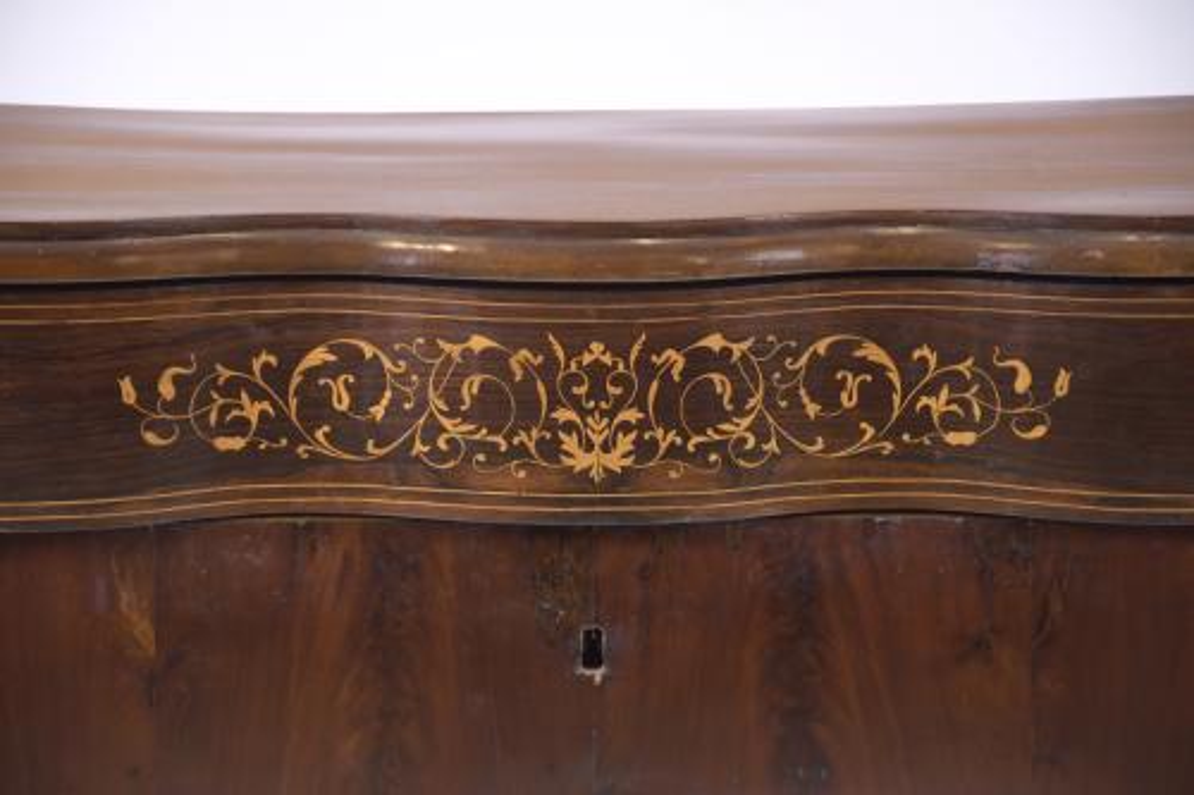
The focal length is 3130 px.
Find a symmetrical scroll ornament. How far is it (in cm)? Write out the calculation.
Location: (598, 407)
Endpoints: (132, 407), (1063, 392)
Span in the image = sqrt((1063 - 132)^2 + (407 - 392)^2) = 931 px
True span: about 51.0 cm
Distance from the camera = focal length * true span / span in the image = 3130 * 51.0 / 931 = 171.5 cm
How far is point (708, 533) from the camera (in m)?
1.76
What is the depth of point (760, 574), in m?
1.76
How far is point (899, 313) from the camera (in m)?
1.70
